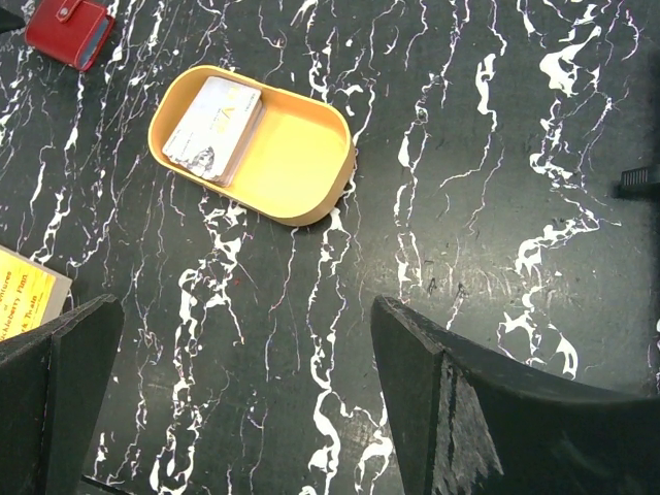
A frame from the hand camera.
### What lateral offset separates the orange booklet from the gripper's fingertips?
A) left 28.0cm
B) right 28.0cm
A

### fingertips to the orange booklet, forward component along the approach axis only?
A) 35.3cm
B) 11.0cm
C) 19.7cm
C

